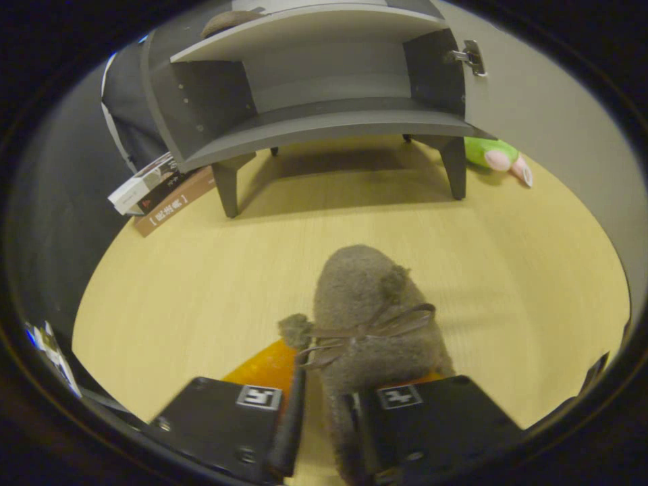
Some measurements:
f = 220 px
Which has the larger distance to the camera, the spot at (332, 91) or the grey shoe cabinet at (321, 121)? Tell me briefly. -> The spot at (332, 91), I'd say.
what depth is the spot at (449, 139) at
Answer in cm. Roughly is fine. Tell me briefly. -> Roughly 22 cm from the viewpoint.
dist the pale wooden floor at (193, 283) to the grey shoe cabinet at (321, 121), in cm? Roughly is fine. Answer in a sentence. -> That's roughly 27 cm.
